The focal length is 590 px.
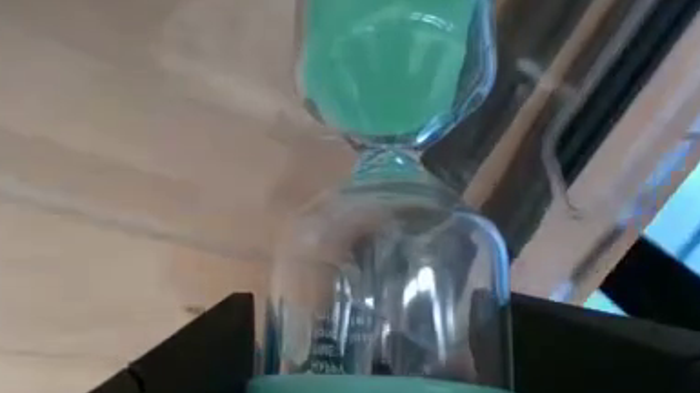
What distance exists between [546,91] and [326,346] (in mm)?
206

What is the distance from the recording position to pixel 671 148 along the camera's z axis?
31.2 cm

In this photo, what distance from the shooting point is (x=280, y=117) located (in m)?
0.227

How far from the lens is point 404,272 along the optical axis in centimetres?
8.1

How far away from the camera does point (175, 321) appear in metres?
0.257

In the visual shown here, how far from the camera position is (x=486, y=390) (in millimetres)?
76

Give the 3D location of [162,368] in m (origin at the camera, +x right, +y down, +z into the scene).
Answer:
(-0.023, 0.021, 0.072)

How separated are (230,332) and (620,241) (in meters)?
0.306

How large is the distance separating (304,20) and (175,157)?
0.126 metres

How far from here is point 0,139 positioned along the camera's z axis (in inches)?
7.50

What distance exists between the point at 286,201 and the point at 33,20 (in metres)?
0.114

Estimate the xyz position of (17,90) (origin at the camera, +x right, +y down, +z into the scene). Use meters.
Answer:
(-0.107, -0.034, 0.185)

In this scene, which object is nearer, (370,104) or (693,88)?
(370,104)

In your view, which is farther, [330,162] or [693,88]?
[693,88]

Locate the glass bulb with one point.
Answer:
(390, 304)

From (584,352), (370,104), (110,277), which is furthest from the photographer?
(110,277)

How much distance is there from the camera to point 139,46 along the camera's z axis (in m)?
0.194

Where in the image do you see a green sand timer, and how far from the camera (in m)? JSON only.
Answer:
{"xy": [390, 168], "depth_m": 0.094}

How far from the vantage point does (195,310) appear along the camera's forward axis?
0.848 ft
